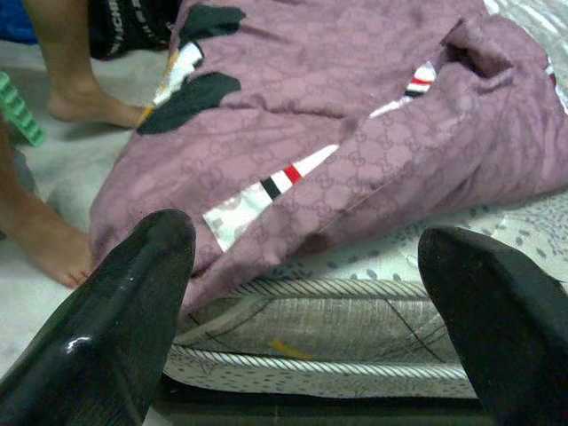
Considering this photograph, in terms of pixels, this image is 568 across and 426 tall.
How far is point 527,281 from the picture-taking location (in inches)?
2.56

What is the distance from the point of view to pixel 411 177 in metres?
0.215

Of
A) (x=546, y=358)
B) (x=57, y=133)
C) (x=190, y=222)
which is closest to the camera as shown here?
(x=546, y=358)

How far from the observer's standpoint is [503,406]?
2.66 inches

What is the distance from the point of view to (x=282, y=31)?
0.405m

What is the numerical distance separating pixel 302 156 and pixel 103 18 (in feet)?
3.354

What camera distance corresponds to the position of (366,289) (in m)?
0.241

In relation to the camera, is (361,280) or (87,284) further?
(361,280)

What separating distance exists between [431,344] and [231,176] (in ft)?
0.607

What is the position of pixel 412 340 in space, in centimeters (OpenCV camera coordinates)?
(8.8, 9.1, 25.4)

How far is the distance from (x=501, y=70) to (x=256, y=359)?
28.7 centimetres

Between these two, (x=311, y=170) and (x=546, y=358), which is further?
(x=311, y=170)

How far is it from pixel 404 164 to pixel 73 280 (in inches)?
25.22

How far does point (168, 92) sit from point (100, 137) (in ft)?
2.102

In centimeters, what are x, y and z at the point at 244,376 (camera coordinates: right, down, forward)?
(-3.7, 14.3, 31.1)

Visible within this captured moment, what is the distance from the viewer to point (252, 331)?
24.6 centimetres

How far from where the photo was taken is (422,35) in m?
0.416

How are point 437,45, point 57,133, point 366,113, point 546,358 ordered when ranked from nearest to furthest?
point 546,358
point 366,113
point 437,45
point 57,133

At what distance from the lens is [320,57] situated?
0.382 m

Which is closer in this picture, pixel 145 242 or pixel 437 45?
pixel 145 242

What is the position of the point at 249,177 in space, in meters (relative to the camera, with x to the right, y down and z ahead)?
(-0.023, -0.021, 0.223)

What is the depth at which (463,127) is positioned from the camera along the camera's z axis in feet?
0.765

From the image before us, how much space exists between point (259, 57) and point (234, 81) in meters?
0.054
